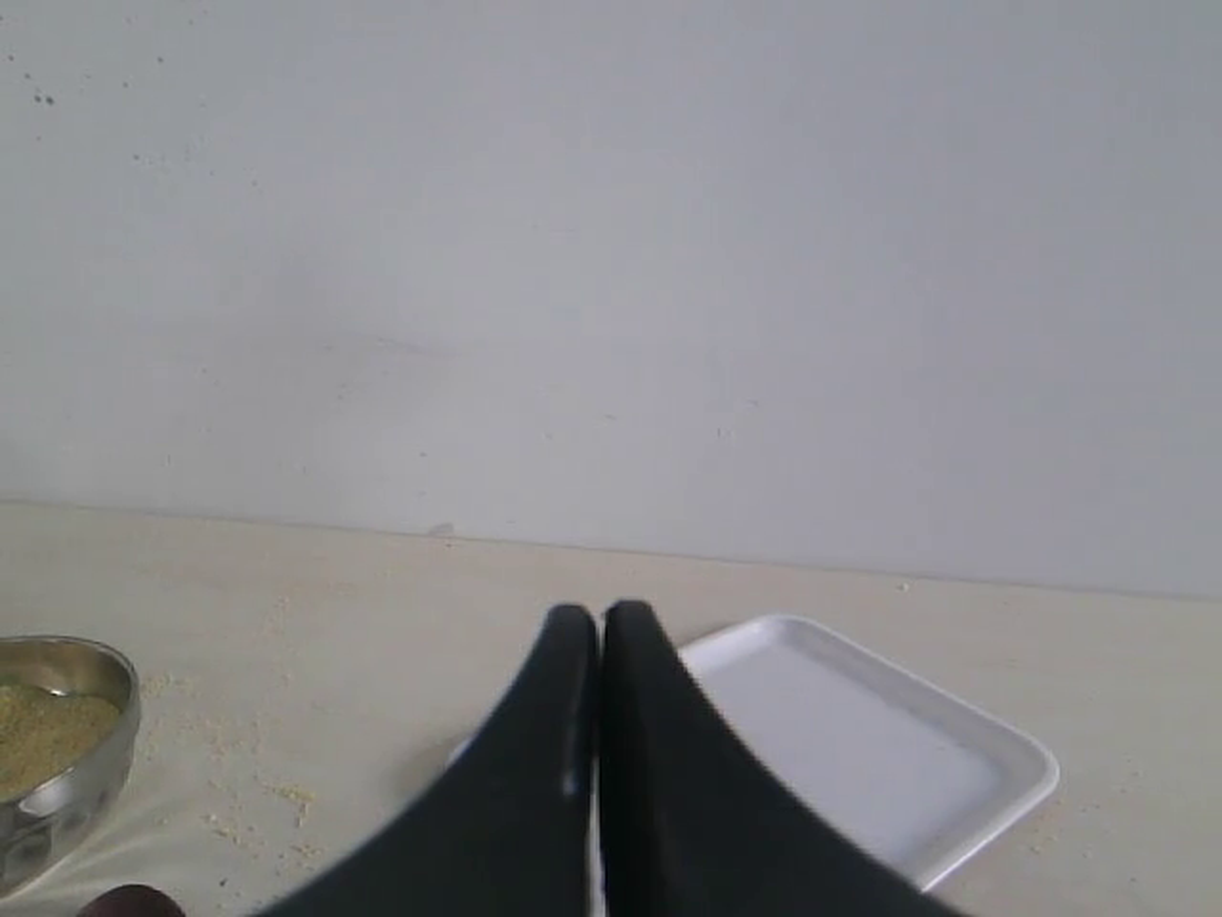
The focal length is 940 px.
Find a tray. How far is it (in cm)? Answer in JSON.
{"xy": [860, 734], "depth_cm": 51.0}
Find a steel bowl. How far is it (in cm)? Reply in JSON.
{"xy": [77, 767], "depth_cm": 37.0}
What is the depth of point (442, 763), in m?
0.478
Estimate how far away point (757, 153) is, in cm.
60.8
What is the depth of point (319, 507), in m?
0.743
